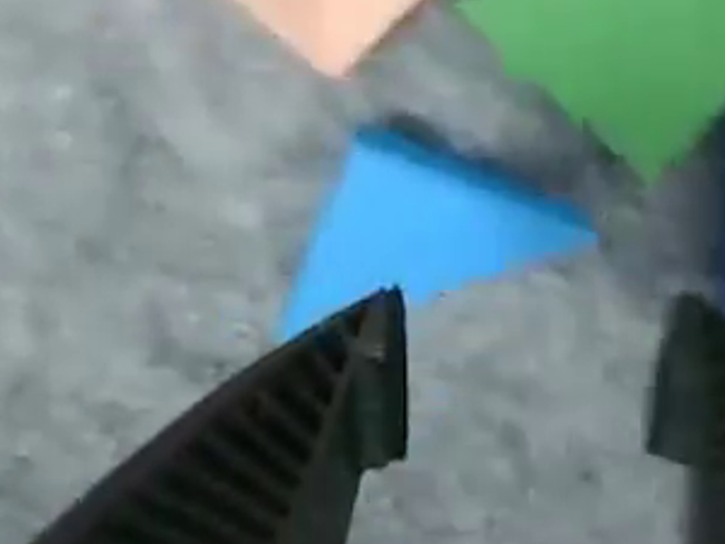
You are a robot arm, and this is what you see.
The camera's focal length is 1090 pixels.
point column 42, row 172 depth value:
6 in
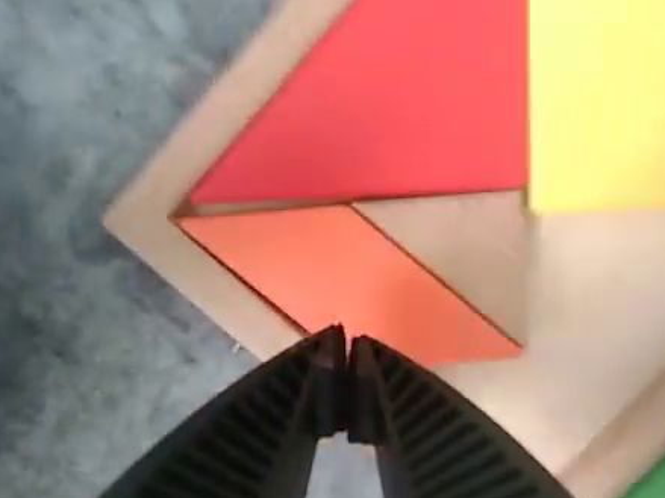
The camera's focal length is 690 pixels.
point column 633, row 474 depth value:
6 in
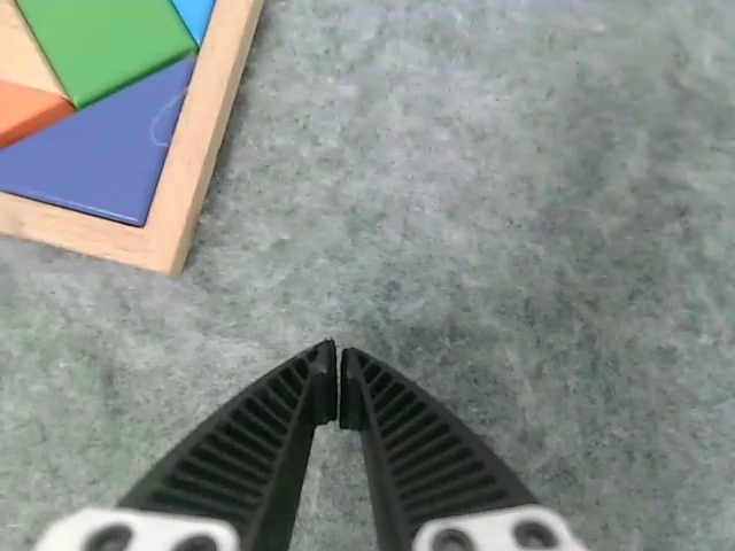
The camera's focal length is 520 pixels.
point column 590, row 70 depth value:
6 in
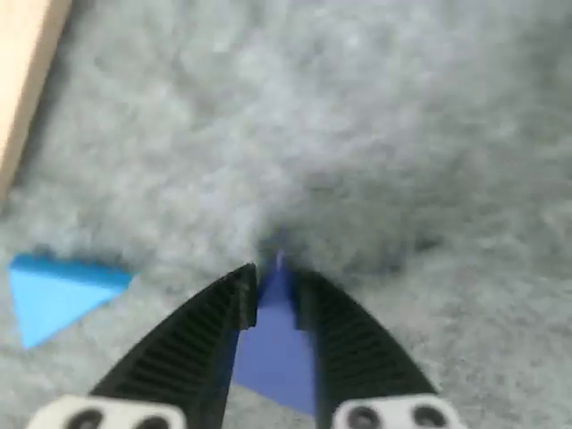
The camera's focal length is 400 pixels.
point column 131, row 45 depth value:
4 in
